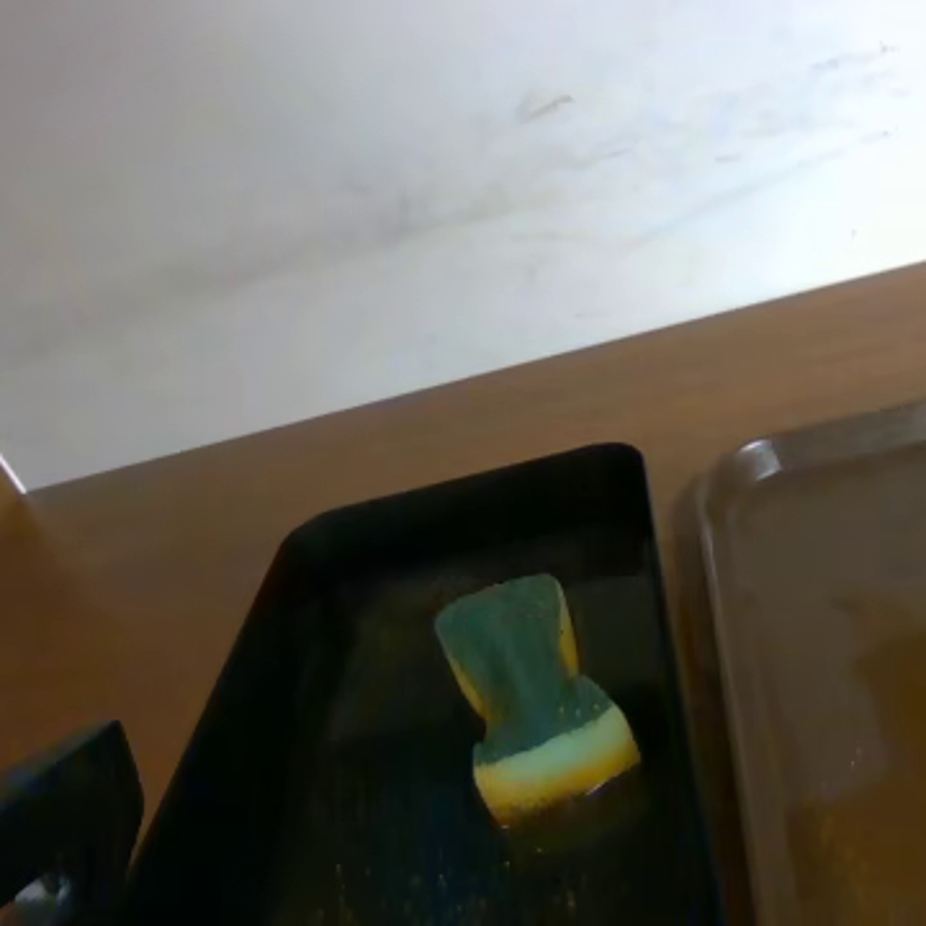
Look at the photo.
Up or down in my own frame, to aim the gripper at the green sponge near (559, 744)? Move the gripper down.
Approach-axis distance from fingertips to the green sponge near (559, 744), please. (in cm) Around 13.7 centimeters to go.
